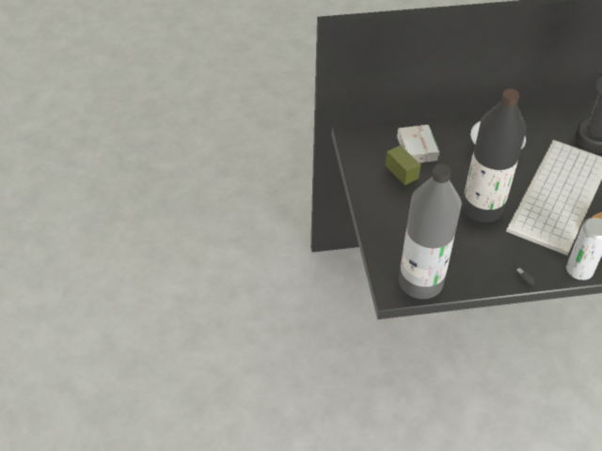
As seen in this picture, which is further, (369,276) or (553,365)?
(553,365)

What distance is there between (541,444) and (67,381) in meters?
1.25

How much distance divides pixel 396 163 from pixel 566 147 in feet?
1.30

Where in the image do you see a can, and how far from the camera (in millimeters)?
(586, 250), 1626 millimeters

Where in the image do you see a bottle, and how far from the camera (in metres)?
[494,160], 1.656 metres

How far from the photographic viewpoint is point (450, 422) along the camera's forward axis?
7.295 feet

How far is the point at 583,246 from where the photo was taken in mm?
1626

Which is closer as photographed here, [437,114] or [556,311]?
[437,114]

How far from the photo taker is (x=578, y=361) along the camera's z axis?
234.7 cm

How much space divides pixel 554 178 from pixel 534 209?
0.11 meters

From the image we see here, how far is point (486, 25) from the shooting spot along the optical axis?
2.03m

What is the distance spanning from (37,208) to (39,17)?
39.91 inches

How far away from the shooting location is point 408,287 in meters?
1.65

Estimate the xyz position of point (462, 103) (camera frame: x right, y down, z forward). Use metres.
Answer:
(0.416, -0.314, 2.212)

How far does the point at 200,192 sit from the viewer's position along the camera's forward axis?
274.5 centimetres

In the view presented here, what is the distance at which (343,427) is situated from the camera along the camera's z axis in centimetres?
221.0

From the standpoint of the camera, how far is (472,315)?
8.017 ft

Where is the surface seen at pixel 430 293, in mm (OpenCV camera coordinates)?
(249, 131, 1652)

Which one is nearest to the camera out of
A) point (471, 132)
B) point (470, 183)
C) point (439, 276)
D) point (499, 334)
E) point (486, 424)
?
point (439, 276)
